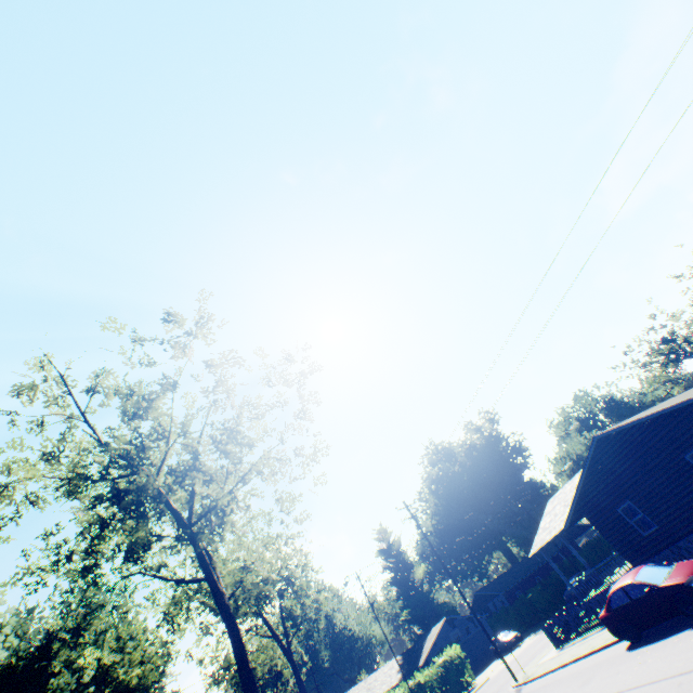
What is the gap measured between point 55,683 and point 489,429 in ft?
244

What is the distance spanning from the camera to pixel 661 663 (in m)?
10.4

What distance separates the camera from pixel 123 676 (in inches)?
1722

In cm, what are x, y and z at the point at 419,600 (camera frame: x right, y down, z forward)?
(1247, 4330, 5909)

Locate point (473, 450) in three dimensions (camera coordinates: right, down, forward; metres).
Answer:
(27.70, 22.75, 75.44)

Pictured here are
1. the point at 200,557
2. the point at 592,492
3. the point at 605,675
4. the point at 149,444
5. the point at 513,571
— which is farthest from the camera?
the point at 513,571

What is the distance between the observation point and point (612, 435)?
19.7 metres

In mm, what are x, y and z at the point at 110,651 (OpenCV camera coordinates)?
(-33602, 43490, 49438)

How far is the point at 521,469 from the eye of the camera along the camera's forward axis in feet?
220

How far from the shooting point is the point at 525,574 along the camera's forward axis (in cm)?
5422

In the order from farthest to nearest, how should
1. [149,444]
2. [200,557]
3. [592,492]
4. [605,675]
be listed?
[592,492] → [149,444] → [200,557] → [605,675]

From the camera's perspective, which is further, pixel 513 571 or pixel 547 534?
pixel 513 571

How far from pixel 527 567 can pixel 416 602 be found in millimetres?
19330

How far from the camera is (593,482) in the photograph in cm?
2083

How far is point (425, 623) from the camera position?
2315 inches

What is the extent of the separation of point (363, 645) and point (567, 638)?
60.6 metres

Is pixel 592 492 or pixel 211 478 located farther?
pixel 592 492

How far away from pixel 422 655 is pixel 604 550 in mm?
26981

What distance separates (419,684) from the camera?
30.5 meters

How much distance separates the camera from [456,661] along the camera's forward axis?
111 feet

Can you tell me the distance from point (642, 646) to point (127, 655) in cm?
6328

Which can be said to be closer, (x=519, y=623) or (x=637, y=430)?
(x=637, y=430)

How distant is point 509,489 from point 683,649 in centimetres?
5480
